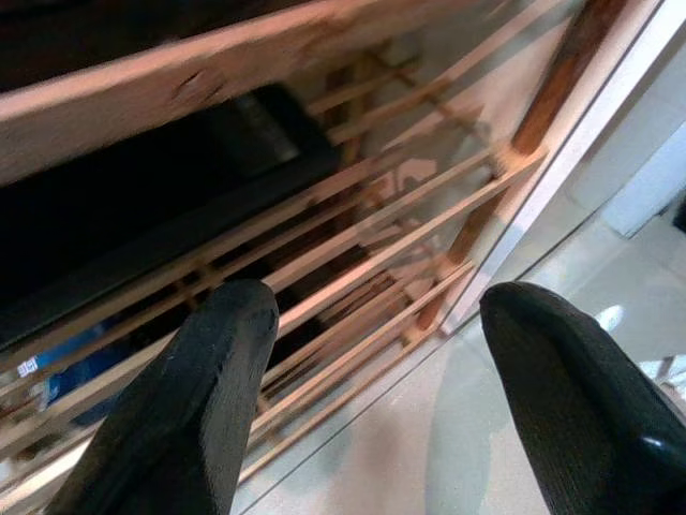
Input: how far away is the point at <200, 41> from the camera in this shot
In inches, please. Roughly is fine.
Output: 4 in
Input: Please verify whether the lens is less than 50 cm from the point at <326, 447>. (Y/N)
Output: N
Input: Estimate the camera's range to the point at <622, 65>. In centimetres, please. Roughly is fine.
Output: 33 cm
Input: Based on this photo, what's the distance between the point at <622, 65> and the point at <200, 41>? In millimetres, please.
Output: 342 mm
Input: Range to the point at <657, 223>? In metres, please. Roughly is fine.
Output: 0.97 m
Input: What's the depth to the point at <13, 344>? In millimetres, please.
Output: 199 mm
